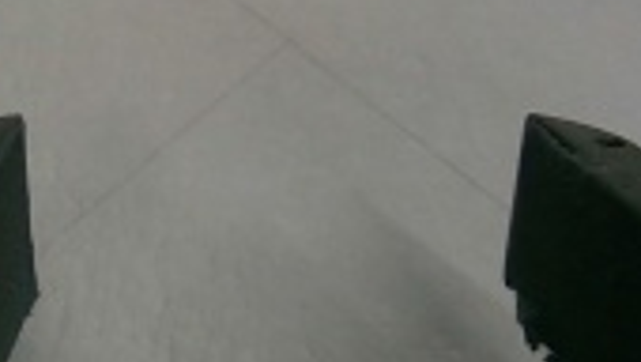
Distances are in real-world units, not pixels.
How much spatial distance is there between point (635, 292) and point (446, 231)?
5.3cm

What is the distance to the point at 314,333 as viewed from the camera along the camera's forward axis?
0.126 metres

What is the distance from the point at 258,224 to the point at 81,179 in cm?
3.1

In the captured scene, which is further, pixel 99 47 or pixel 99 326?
pixel 99 47

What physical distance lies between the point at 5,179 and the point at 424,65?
8.5cm

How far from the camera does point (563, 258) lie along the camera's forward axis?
0.093m

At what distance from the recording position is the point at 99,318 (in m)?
0.124

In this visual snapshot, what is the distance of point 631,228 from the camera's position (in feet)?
0.268

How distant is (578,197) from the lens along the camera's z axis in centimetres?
8.9

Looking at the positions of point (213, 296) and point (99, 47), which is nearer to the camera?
point (213, 296)

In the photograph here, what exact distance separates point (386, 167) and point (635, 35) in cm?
5.3

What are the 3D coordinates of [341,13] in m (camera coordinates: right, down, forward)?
(0.003, -0.031, 0.153)

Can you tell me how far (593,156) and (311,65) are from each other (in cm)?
6.7

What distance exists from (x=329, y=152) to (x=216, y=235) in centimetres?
2.4

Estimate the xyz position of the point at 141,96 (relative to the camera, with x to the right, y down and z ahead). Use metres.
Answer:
(-0.032, -0.015, 0.143)

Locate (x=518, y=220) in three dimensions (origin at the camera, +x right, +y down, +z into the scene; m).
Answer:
(0.023, 0.004, 0.101)

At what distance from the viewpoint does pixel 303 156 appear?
0.457ft

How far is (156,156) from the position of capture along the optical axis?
0.451ft

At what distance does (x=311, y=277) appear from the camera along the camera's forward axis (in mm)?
130

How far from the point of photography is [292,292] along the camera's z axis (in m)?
0.128
